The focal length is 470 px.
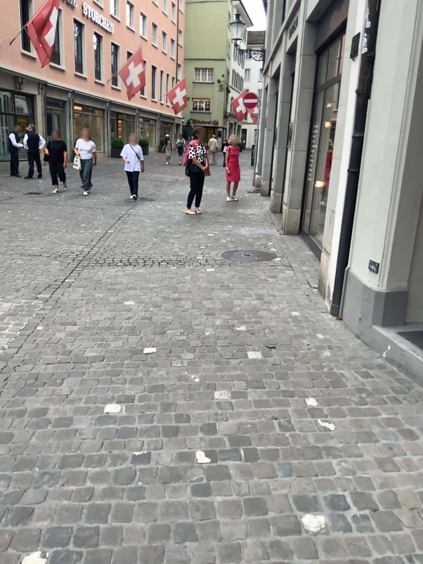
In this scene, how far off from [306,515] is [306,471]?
0.25m

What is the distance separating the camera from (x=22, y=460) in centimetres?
208

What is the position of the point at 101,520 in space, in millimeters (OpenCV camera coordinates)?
(-411, 917, 1759)

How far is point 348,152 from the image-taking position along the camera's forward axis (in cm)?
363

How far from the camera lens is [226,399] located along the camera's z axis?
260 centimetres

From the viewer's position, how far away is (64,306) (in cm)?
403

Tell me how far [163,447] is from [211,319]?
5.64ft

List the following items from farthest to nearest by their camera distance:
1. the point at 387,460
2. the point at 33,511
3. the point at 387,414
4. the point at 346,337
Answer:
the point at 346,337
the point at 387,414
the point at 387,460
the point at 33,511

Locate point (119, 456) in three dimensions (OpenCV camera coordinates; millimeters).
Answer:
(-414, 814, 2113)

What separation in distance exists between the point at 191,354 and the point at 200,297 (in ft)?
4.01

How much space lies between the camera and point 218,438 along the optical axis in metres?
2.24

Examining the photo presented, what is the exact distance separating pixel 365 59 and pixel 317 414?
2.55 metres

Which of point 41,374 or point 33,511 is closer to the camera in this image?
point 33,511

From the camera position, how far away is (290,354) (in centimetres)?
317

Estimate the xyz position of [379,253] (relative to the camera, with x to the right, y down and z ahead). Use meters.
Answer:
(1.15, -0.15, 3.19)

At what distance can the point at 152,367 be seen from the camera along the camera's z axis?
2971 mm

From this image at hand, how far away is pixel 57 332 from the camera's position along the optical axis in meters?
3.47

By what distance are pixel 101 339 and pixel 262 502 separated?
6.16ft

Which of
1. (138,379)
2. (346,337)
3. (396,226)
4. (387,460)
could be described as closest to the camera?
(387,460)

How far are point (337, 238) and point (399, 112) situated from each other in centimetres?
123

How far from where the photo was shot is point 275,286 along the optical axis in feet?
15.4

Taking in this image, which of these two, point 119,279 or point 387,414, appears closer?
point 387,414

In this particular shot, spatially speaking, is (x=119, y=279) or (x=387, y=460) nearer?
(x=387, y=460)
